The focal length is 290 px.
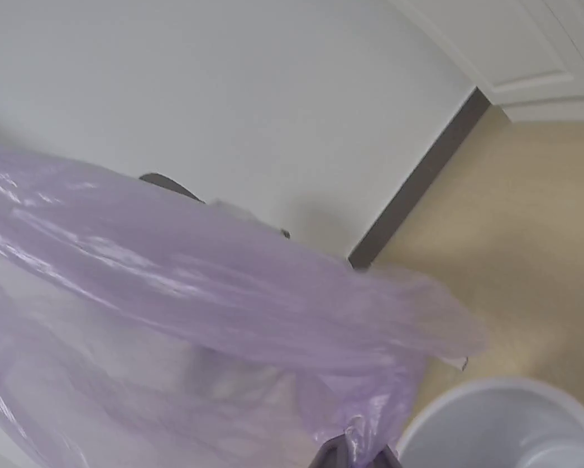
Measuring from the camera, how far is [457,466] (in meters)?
0.23

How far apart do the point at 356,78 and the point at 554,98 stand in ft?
1.97

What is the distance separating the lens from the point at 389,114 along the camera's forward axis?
94.3 centimetres

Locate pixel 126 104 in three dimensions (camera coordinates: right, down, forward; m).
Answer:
(-0.575, -0.452, 0.936)

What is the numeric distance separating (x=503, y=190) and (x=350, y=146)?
20.20 inches

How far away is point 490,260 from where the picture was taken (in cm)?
55.0

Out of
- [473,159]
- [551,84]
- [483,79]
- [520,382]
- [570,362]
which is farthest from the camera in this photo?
[473,159]

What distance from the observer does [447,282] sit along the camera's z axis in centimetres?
63.9

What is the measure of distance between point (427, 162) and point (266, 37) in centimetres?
69.8

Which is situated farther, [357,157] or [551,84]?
[357,157]

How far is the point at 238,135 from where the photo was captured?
96.7 centimetres

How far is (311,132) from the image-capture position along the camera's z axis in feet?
3.16

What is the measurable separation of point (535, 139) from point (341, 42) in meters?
0.67

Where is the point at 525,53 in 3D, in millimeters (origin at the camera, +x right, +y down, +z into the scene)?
(491, -442, 480)

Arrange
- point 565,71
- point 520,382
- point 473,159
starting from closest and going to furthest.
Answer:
point 520,382 → point 565,71 → point 473,159

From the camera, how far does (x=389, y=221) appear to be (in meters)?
1.03

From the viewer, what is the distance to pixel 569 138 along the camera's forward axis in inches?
19.66

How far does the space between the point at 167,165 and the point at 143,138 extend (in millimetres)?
129

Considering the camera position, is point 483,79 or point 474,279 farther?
point 483,79

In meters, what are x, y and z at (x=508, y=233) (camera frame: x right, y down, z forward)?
(0.482, -0.019, 0.542)

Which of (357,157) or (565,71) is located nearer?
(565,71)

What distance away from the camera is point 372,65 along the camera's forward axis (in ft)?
2.96

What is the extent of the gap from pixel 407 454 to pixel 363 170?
898 mm
